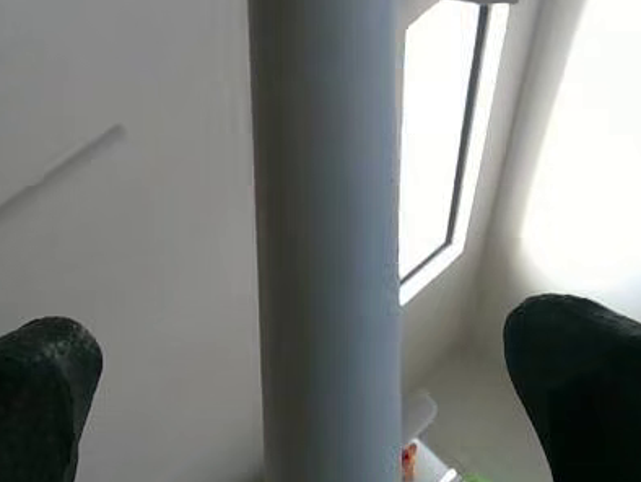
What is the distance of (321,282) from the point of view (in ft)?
0.265

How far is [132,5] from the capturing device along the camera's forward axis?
2.620 feet

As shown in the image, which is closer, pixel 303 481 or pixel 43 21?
pixel 303 481

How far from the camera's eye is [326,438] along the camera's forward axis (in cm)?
8.4

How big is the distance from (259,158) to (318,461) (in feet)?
0.131

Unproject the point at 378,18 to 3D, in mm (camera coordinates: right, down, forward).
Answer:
(7, -27, 82)

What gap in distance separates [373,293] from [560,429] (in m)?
0.030

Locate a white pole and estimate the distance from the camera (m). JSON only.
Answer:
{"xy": [327, 197], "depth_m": 0.079}

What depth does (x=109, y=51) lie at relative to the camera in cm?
80.8

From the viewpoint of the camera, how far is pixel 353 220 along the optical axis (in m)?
0.080

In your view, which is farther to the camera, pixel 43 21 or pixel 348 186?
pixel 43 21

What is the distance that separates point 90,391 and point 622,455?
0.068m

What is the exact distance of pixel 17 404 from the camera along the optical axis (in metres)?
0.070

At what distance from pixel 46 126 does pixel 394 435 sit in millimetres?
813

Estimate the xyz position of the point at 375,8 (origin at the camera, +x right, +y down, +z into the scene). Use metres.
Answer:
(0.006, -0.028, 0.081)

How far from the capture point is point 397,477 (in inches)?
3.63

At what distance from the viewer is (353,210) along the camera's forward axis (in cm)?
8.0
